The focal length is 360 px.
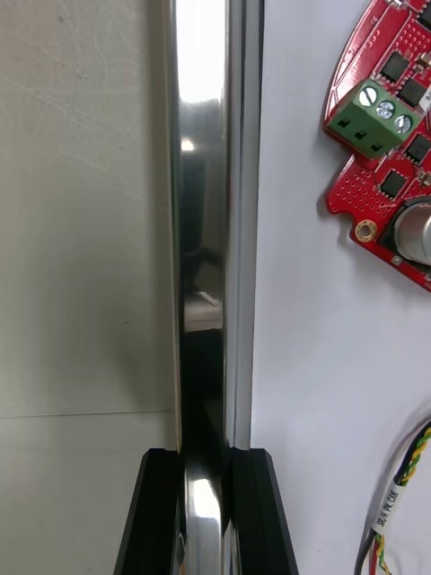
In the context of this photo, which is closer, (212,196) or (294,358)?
(212,196)

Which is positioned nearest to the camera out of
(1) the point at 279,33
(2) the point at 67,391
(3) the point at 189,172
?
(3) the point at 189,172

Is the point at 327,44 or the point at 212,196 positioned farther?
the point at 327,44

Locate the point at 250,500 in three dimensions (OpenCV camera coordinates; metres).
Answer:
(0.010, 0.047, 0.078)

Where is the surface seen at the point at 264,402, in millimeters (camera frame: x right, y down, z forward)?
(19, 39, 121)

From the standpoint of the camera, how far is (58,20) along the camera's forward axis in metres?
0.083

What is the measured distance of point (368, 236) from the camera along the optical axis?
10.4cm

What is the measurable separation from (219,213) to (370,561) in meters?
0.166

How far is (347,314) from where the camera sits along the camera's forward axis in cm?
11.5

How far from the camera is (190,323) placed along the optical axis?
0.076 meters

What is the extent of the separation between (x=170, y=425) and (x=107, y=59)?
109 mm

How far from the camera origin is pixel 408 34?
0.292ft

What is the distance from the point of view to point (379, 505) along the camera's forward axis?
14.2 centimetres

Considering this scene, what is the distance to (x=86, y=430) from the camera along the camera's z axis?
0.383ft

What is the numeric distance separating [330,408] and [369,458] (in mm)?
30

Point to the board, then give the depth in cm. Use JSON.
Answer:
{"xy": [396, 126], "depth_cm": 8.6}

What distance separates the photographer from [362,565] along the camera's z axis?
14.9 centimetres

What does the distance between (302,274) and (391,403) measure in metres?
0.062
